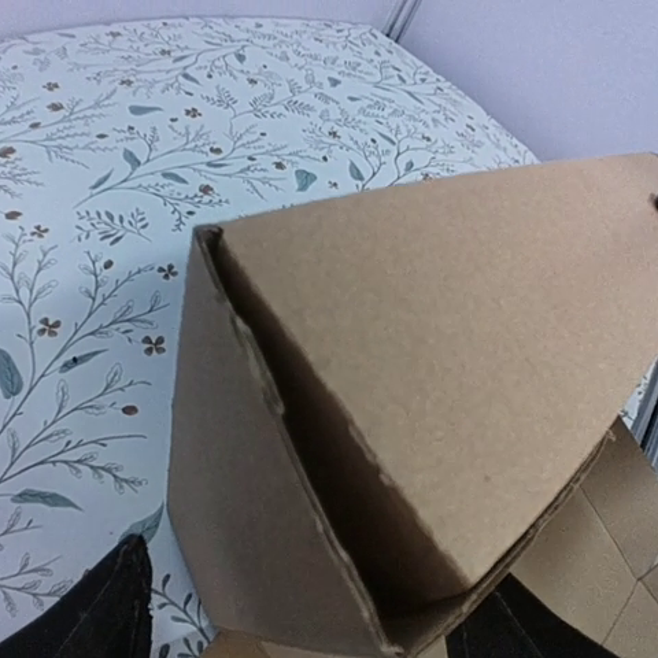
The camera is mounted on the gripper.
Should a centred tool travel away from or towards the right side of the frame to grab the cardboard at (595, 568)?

Towards

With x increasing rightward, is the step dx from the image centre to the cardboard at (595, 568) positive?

Yes

